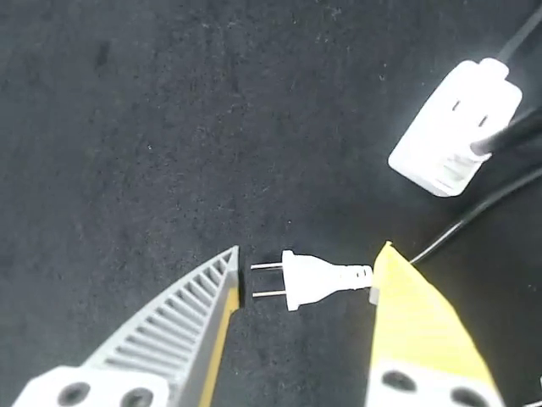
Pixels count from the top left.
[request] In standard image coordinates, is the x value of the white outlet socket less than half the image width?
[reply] no
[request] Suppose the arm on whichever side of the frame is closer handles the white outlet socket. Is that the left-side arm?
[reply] no
